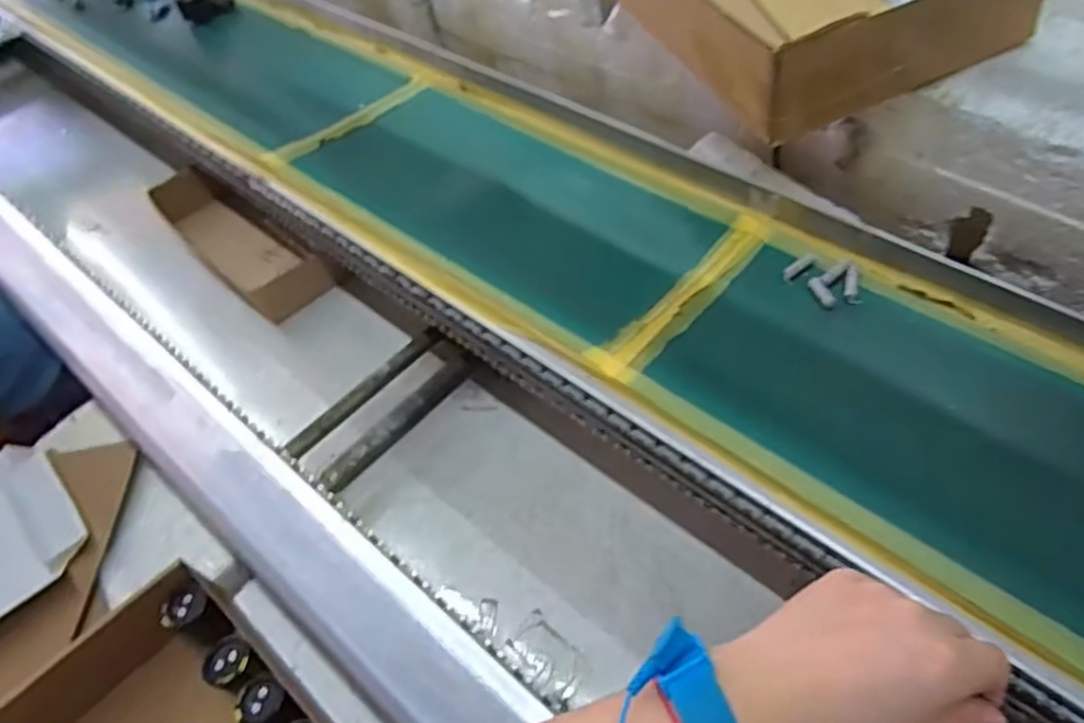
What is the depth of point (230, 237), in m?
0.666
